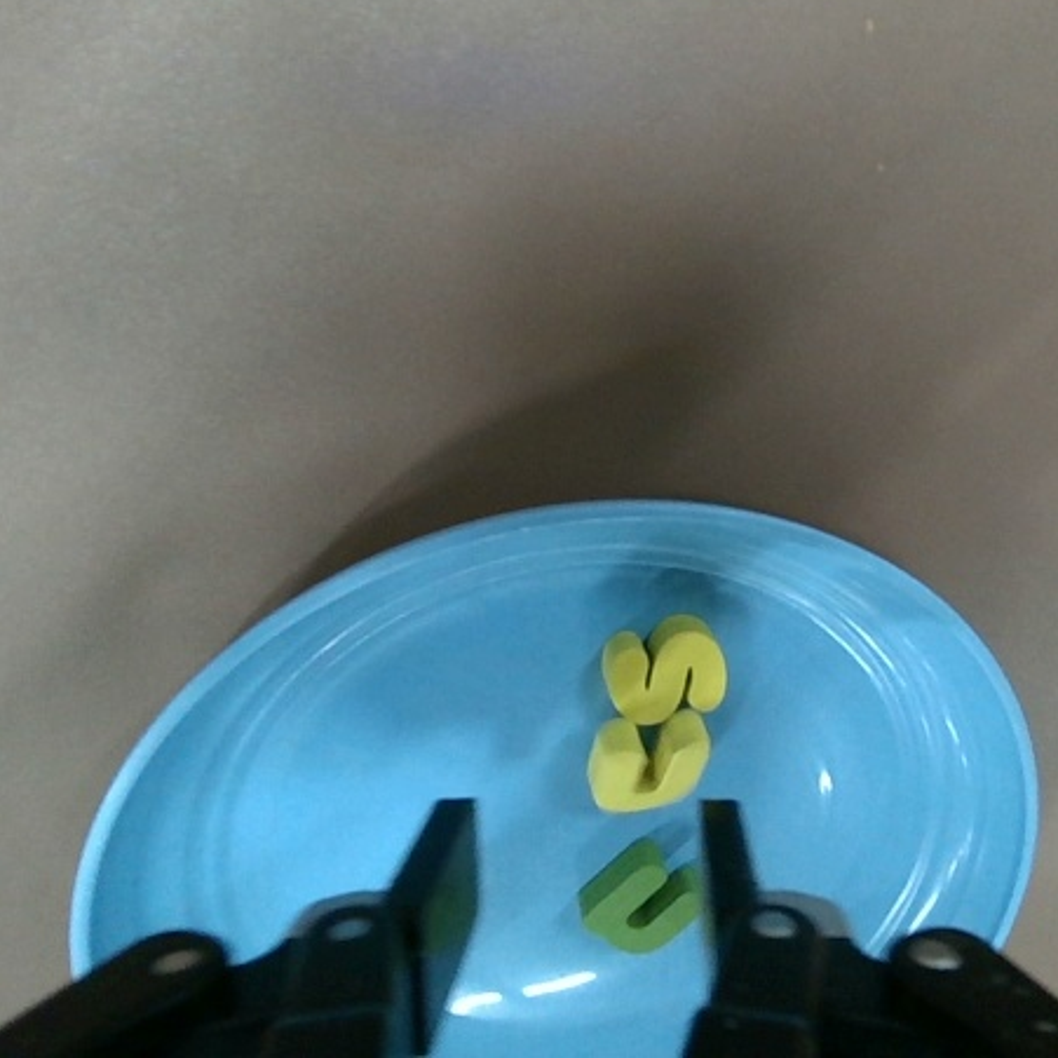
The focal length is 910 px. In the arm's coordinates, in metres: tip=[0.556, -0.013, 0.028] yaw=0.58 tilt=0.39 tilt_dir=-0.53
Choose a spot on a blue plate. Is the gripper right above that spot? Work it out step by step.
Blue plate: at (329, 730)
Going straight down, the gripper lands at: (566, 740)
Gap right in the picture ≈ -0.046 m
Gap up in the picture ≈ 0.011 m
Picture right, in the arm's axes = (cos(yaw), sin(yaw)) = (cos(0.58), sin(0.58)) = (0.836, 0.548)
Picture up, in the arm's axes = (-sin(yaw), cos(yaw)) = (-0.548, 0.836)
Move = gap right * picture right + gap up * picture up = -0.046 * (0.836, 0.548) + 0.011 * (-0.548, 0.836) = (-0.044, -0.016) m
Target = tip + move = (0.556, -0.013) + (-0.044, -0.016) = (0.512, -0.029) m
Distance to move = sqrt((-0.044)^2 + (-0.016)^2) = 0.047 m
Lined up (within 0.02 m)? 0.047 >= 0.02, so no
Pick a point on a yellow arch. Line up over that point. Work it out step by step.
Yellow arch: at (658, 763)
Going straight down, the gripper lands at: (566, 740)
Gap right in the picture ≈ 0.017 m
Gap up in the picture ≈ -0.002 m
Picture right, in the arm's axes = (cos(yaw), sin(yaw)) = (cos(0.58), sin(0.58)) = (0.836, 0.548)
Picture up, in the arm's axes = (-sin(yaw), cos(yaw)) = (-0.548, 0.836)
Move = gap right * picture right + gap up * picture up = 0.017 * (0.836, 0.548) + (-0.002) * (-0.548, 0.836) = (0.015, 0.008) m
Target = tip + move = (0.556, -0.013) + (0.015, 0.008) = (0.571, -0.005) m
Distance to move = sqrt(0.015^2 + 0.008^2) = 0.017 m
Lined up before moving (within 0.02 m)? 0.017 < 0.02, so yes
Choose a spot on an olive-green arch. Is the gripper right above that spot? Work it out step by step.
Olive-green arch: at (646, 894)
Going straight down, the gripper lands at: (566, 740)
Gap right in the picture ≈ 0.014 m
Gap up in the picture ≈ -0.042 m
Picture right, in the arm's axes = (cos(yaw), sin(yaw)) = (cos(0.58), sin(0.58)) = (0.836, 0.548)
Picture up, in the arm's axes = (-sin(yaw), cos(yaw)) = (-0.548, 0.836)
Move = gap right * picture right + gap up * picture up = 0.014 * (0.836, 0.548) + (-0.042) * (-0.548, 0.836) = (0.035, -0.027) m
Target = tip + move = (0.556, -0.013) + (0.035, -0.027) = (0.591, -0.040) m
Distance to move = sqrt(0.035^2 + (-0.027)^2) = 0.044 m
Lined up (within 0.02 m)? 0.044 >= 0.02, so no
